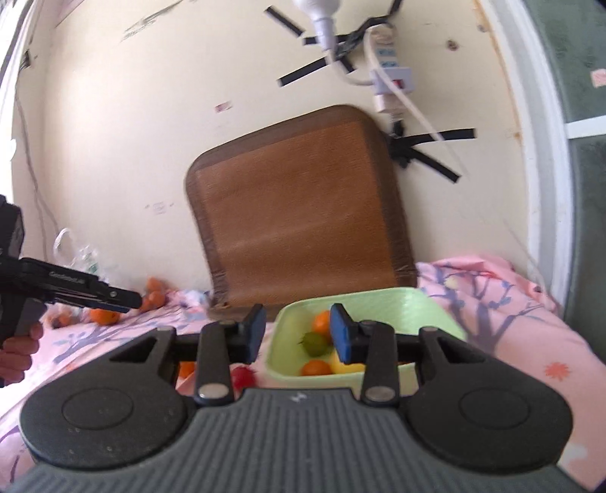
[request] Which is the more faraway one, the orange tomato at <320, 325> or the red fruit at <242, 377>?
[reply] The orange tomato is the farther one.
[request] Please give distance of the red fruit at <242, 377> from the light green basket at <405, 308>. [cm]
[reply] approx 21.0 cm
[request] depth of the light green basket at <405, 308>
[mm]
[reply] Around 331 mm.
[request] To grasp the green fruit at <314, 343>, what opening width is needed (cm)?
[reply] 2.6 cm wide.
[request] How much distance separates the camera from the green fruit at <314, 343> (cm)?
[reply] Looks like 30.0 cm.
